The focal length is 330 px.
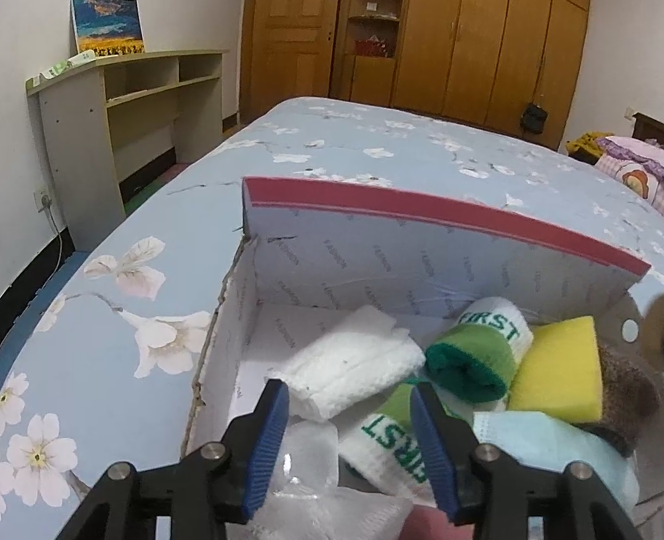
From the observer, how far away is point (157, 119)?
156.9 cm

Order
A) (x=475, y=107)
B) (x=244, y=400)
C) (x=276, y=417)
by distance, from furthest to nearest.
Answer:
(x=475, y=107), (x=244, y=400), (x=276, y=417)

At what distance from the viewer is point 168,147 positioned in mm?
1809

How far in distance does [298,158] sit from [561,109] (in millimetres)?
2962

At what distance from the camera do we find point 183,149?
189.6 cm

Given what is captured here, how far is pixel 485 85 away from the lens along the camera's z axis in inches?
85.58

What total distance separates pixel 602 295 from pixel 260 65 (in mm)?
3384

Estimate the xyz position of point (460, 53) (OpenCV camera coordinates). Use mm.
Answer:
(984, -1774, 2056)

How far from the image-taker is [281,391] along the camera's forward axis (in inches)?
4.28

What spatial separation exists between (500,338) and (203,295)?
19.1cm

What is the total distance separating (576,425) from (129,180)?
1.940 m

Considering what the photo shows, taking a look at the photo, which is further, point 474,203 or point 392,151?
point 392,151

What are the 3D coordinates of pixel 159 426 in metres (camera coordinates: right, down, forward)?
(-0.092, 0.079, 0.140)

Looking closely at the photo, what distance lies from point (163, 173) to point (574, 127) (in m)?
3.257

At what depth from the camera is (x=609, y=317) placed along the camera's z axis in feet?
0.622

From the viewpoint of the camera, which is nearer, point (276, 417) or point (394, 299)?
point (276, 417)

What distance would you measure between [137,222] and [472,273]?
33.6cm

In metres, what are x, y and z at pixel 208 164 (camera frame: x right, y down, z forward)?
(-0.191, -0.167, 0.466)

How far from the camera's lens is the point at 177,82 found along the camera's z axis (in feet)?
3.942

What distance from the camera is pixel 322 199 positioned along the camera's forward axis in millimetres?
155

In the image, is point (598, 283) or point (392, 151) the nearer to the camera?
point (598, 283)

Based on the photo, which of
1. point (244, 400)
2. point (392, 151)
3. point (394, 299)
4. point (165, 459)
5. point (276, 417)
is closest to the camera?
point (276, 417)

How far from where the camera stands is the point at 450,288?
19.6 centimetres
